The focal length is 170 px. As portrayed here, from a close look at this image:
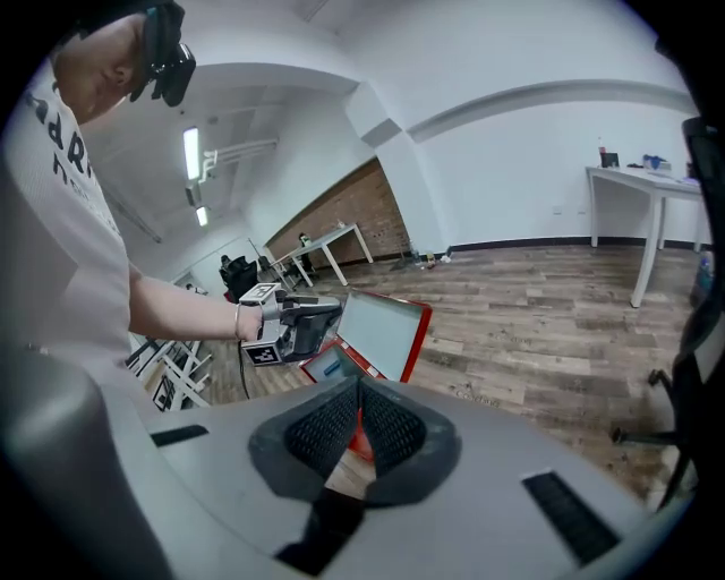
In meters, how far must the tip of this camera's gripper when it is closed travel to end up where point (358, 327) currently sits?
0.452

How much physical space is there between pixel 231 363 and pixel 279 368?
1.143 meters

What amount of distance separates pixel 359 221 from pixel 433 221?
3.925 ft

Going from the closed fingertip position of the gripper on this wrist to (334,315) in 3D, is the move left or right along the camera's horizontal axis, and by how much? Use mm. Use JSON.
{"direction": "left", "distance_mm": 44}

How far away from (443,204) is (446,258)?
603 mm

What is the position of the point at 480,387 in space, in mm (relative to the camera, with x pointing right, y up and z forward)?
(556, -448, 648)

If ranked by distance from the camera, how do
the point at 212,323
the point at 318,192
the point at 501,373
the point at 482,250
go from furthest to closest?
the point at 318,192
the point at 482,250
the point at 501,373
the point at 212,323

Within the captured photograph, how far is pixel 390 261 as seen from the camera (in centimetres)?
253.3

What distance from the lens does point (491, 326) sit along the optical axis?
890 mm

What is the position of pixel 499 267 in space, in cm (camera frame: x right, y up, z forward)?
(122.1, 22.1, 128.6)

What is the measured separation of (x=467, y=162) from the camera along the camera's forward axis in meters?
1.244

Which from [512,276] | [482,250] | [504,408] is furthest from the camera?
[482,250]

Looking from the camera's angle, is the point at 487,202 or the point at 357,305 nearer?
the point at 357,305

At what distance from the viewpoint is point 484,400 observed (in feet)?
1.947

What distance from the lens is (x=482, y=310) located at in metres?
1.026

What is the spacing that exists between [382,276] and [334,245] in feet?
4.790

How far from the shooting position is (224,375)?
1698 millimetres

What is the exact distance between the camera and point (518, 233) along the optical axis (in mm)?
1318

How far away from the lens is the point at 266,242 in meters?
4.725

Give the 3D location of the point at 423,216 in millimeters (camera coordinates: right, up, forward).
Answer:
(676, 842, 1755)

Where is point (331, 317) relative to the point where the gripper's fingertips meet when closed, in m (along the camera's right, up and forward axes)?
(-0.051, 0.006, 0.208)

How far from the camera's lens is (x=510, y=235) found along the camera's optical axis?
137.9cm

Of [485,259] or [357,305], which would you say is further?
[485,259]

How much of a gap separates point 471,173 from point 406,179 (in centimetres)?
67.0

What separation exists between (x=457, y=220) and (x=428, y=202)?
0.375 meters

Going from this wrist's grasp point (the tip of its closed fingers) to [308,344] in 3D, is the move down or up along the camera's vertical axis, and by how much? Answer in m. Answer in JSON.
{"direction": "down", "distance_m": 0.039}

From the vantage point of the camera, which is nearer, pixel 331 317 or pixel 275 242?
pixel 331 317
